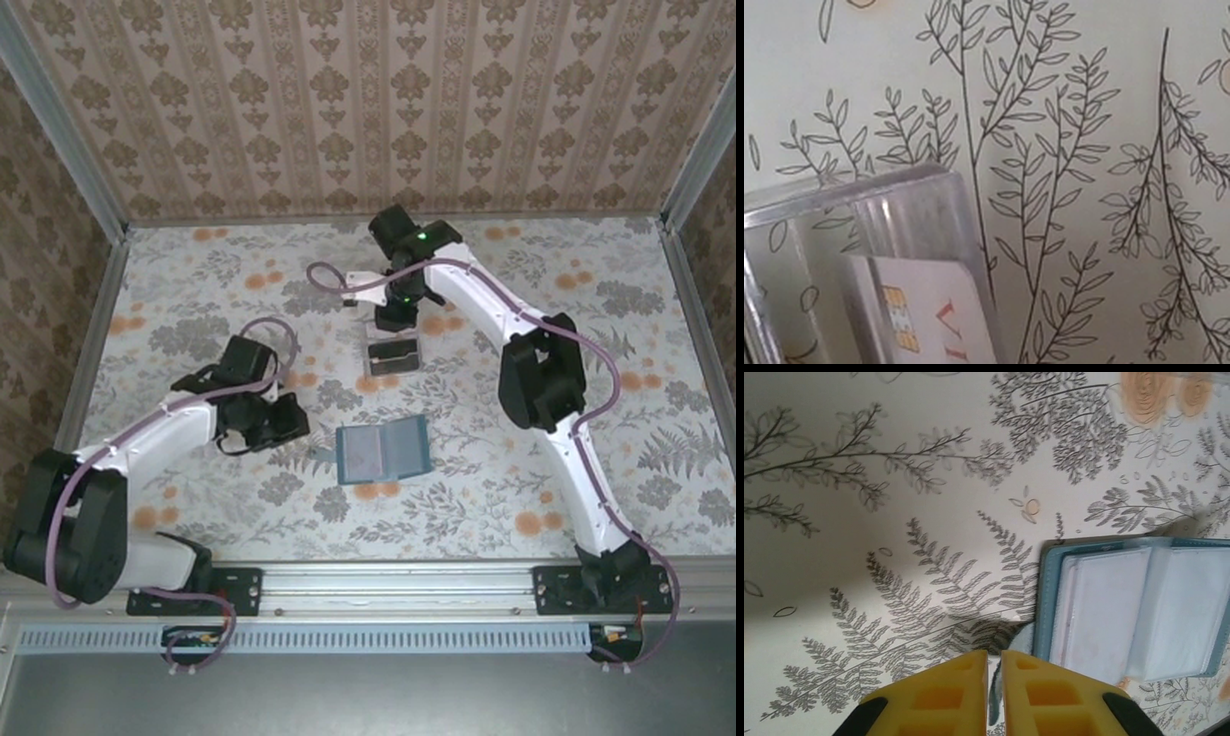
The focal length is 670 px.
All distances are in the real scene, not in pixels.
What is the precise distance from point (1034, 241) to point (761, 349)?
66 mm

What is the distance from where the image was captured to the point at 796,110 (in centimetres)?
14.8

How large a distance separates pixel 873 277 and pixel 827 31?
0.178 feet

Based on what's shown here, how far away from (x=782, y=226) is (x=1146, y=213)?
83 millimetres

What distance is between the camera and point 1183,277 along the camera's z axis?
158 millimetres

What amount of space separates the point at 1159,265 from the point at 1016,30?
64 millimetres

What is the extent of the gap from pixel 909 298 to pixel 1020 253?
3.5 cm

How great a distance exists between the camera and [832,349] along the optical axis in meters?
0.150

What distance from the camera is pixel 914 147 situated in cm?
15.1

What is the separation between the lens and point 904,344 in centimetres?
13.5

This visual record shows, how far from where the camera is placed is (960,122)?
0.497 feet

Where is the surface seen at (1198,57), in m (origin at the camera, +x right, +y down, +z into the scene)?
(0.049, -0.029, 0.155)

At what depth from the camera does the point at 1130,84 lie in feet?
0.506

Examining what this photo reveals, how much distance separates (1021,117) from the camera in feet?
0.500

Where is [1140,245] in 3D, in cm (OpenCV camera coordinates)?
(3.6, 1.5, 15.7)

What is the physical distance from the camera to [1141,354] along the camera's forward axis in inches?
6.23

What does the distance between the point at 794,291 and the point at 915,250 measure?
29 mm

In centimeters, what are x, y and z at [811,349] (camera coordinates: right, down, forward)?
(-4.0, 3.8, 15.0)
